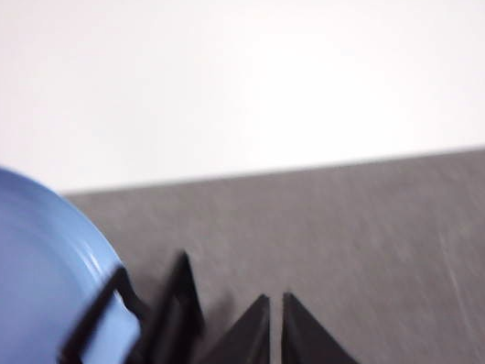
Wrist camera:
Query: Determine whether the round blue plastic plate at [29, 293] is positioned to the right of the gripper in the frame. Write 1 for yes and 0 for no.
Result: 0
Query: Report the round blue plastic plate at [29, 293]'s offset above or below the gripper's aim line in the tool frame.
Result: The gripper should go 100 millimetres down.
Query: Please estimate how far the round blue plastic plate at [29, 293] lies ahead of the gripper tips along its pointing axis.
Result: 163 millimetres ahead.
